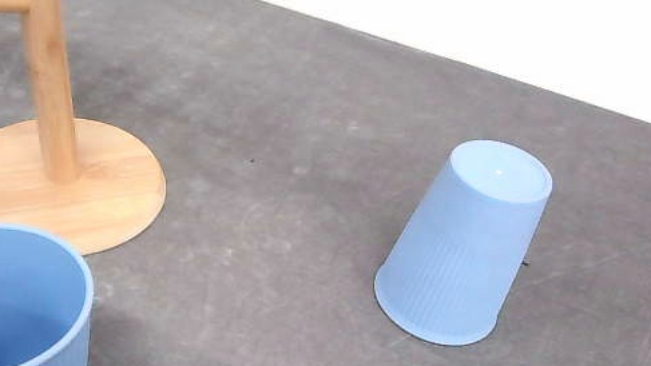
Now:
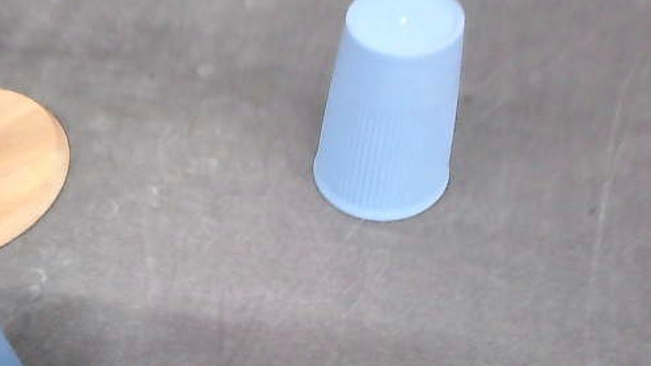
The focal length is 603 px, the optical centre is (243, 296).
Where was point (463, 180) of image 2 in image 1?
[507, 330]
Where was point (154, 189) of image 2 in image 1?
[229, 250]
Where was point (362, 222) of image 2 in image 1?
[409, 336]
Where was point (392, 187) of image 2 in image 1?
[446, 312]
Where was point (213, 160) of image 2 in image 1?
[287, 244]
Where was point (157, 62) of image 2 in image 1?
[260, 151]
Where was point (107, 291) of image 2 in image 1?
[163, 322]
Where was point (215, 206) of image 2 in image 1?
[280, 281]
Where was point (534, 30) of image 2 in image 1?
[594, 226]
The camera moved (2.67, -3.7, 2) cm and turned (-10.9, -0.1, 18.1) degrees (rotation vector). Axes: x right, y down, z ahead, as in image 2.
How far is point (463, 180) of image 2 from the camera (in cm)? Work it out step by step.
Same point in image 1: (507, 330)
Lens distortion: small
Without the rotation = (507, 330) rotated by (10.9, 0.1, -18.1) degrees = (493, 130)
Disparity in y = 130 - 180 = -50 px
Pixels from centre = 130 - 296 = -166 px
Depth = (focal length · move down - pixels from centre · move ahead) / disparity = (603 · (-3.7) - (-166) · 2) / (-50) = (-2231.1 - (-332)) / (-50) = -1899.1 / (-50) = 38.0 cm
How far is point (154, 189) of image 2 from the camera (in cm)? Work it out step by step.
Same point in image 1: (229, 250)
Lens distortion: small
Without the rotation = (229, 250) rotated by (10.9, 0.1, -18.1) degrees = (197, 140)
Disparity in y = 140 - 189 = -49 px
Pixels from centre = 140 - 296 = -156 px
Depth = (focal length · move down - pixels from centre · move ahead) / disparity = (603 · (-3.7) - (-156) · 2) / (-49) = (-2231.1 - (-312)) / (-49) = -1919.1 / (-49) = 39.2 cm
